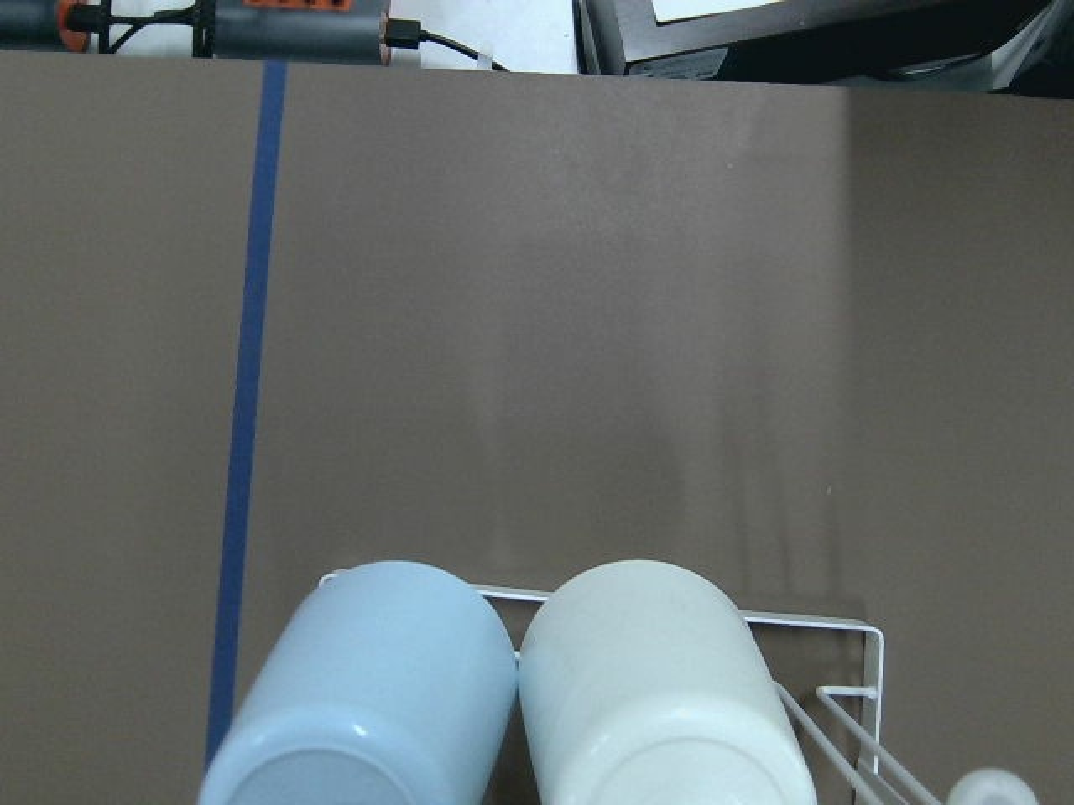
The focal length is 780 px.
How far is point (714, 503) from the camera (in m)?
0.33
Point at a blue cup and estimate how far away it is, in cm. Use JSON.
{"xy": [378, 703], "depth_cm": 16.8}
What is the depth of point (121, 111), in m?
0.34
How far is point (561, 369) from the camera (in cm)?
33.2
